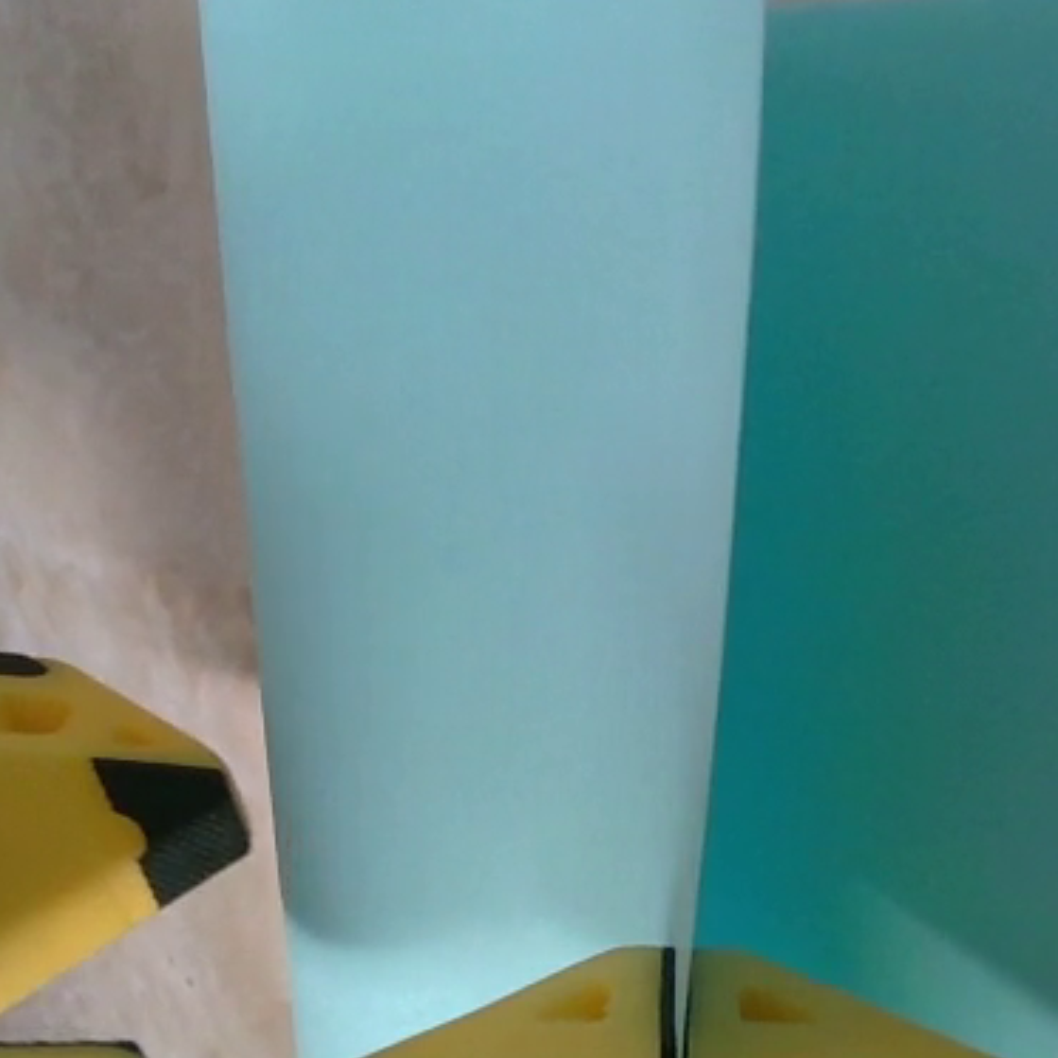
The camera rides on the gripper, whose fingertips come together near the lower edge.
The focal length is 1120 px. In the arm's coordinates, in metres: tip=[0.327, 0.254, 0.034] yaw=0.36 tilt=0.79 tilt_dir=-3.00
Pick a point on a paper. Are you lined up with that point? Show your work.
Paper: pixel (991, 165)
Where the gripper would land if lowered straight down: (844, 900)
Gap right in the picture ~ 0.011 m
Gap up in the picture ~ 0.066 m
Picture right, in the arm's axes = (cos(yaw), sin(yaw)) = (cos(0.36), sin(0.36)) = (0.936, 0.352)
Picture up, in the arm's axes = (-sin(yaw), cos(yaw)) = (-0.352, 0.936)
Move = gap right * picture right + gap up * picture up = 0.011 * (0.936, 0.352) + 0.066 * (-0.352, 0.936) = (-0.013, 0.066) m
Goal = tip + move = (0.327, 0.254) + (-0.013, 0.066) = (0.314, 0.320) m
Length of the move = sqrt((-0.013)**2 + 0.066**2) = 0.067 m
Lined up (within 0.02 m)? 0.067 >= 0.02, so no
